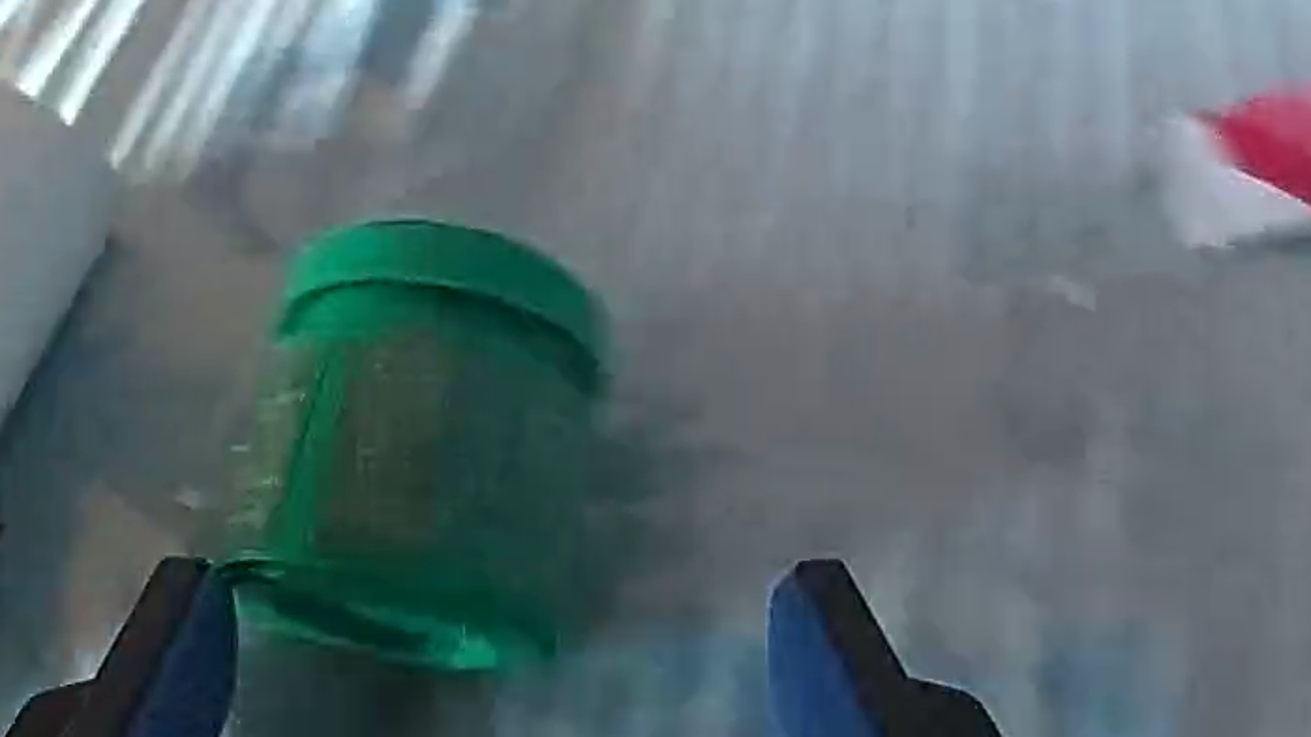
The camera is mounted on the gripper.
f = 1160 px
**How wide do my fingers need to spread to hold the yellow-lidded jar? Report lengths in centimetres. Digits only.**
No yellow-lidded jar in view.

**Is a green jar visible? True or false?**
True.

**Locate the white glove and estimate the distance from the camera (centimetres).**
White glove not found.

